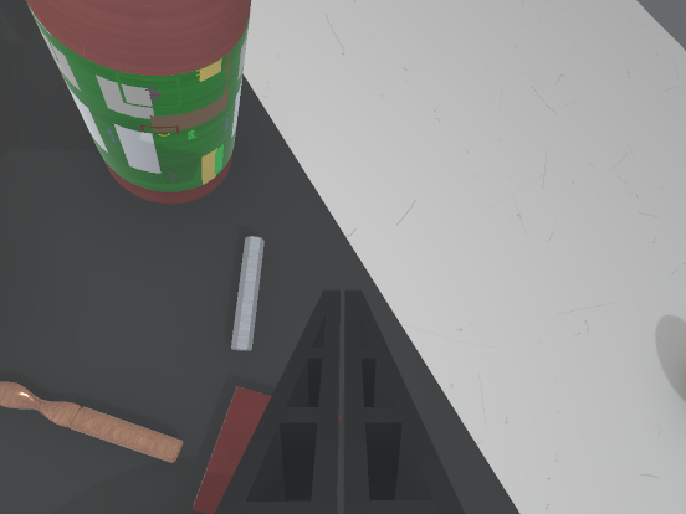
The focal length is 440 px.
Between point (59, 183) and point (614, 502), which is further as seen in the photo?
point (614, 502)

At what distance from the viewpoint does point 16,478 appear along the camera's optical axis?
0.548 ft

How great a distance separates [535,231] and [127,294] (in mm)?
226

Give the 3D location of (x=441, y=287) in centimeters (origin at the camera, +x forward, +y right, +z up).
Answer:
(23.8, 5.4, -1.7)

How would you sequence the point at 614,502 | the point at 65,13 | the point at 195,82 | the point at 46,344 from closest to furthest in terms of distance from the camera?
the point at 65,13 → the point at 195,82 → the point at 46,344 → the point at 614,502

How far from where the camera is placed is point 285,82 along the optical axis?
241mm

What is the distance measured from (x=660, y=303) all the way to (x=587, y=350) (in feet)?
0.241

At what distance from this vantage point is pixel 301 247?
0.220m

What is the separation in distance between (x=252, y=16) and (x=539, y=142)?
194 mm

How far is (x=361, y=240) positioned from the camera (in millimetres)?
231

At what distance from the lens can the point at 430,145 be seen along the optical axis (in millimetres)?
259

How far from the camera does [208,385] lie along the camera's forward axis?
193mm

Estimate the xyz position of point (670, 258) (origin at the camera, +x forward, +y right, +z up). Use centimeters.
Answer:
(29.4, 22.5, -0.1)

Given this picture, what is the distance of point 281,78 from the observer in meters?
0.241

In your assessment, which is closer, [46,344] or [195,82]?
[195,82]

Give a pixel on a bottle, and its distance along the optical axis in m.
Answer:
(148, 57), 0.111 m

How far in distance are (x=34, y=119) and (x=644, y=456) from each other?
36.1 centimetres

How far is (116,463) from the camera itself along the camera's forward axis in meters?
0.177
